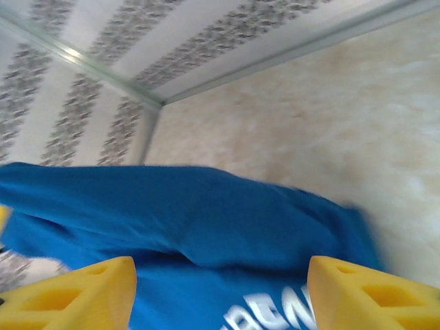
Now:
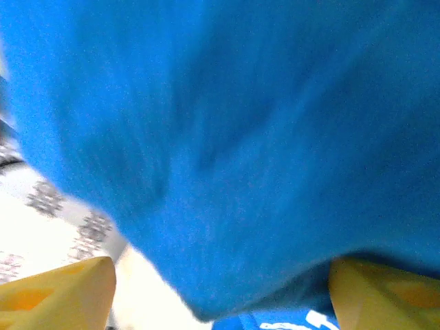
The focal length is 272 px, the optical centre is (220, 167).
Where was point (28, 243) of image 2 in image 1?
out of view
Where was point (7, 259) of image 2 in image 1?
out of view
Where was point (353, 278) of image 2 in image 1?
on the gripper
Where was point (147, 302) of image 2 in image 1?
out of view
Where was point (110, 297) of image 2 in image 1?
on the gripper
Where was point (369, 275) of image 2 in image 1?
on the gripper
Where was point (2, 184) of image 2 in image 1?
out of view
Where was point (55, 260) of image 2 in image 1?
out of view
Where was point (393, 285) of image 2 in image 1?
on the gripper
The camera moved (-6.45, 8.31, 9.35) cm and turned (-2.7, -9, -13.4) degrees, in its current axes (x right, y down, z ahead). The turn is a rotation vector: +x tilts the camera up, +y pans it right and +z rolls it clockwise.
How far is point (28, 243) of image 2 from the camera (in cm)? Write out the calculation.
Match in image 1: out of view, so can't triangulate
Depth by eye: about 62.5 cm
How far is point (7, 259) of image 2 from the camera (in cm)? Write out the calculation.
Match in image 1: out of view, so can't triangulate
Depth by eye: about 61.0 cm
